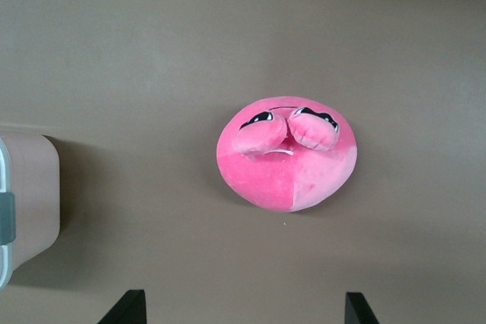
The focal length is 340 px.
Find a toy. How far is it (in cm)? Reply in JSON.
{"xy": [288, 148], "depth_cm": 39.2}
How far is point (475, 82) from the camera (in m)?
0.506
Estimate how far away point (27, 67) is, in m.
0.535
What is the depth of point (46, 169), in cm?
50.2
